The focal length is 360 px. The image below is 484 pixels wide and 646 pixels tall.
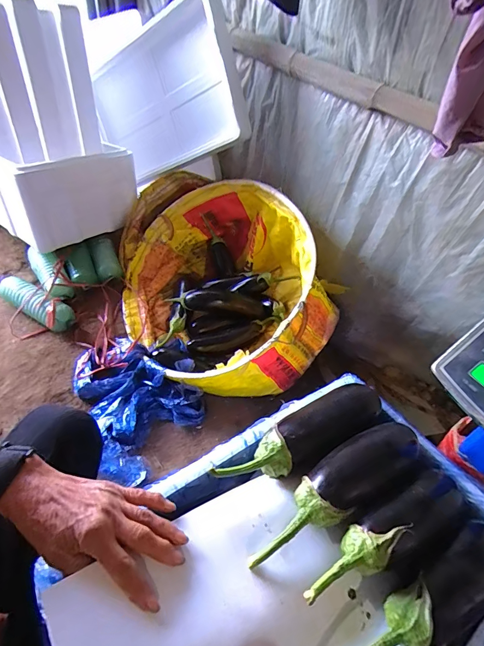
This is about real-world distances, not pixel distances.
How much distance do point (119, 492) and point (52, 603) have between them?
9.7 cm

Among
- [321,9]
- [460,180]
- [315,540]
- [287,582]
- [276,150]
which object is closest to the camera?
[287,582]

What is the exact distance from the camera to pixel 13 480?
0.32 meters

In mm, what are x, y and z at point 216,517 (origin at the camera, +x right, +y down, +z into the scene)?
(-28, 216, 397)

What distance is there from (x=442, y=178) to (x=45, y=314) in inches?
37.72

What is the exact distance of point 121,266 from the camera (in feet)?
3.59

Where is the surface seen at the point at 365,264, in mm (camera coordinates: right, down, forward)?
(316, -150, 914)

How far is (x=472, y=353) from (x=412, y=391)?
534 mm

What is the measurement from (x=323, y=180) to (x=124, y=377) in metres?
0.72

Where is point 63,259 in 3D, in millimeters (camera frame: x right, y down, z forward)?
(-539, -191, 1078)

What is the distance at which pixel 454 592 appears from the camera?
1.248 feet

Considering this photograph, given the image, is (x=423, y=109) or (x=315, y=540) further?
(x=423, y=109)

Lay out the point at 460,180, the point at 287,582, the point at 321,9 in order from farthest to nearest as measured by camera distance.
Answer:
the point at 321,9
the point at 460,180
the point at 287,582

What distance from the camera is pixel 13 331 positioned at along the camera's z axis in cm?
91.0

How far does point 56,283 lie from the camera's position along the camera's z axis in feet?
3.14

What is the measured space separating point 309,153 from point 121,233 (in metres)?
0.61

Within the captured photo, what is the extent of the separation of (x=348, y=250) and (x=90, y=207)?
864 mm

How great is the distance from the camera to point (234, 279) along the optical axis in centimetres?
110.2

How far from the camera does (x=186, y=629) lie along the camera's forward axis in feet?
1.04

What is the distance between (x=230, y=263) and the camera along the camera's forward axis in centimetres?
120.7

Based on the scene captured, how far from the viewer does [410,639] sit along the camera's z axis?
13.53 inches

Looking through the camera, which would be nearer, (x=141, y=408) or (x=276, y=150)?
(x=141, y=408)
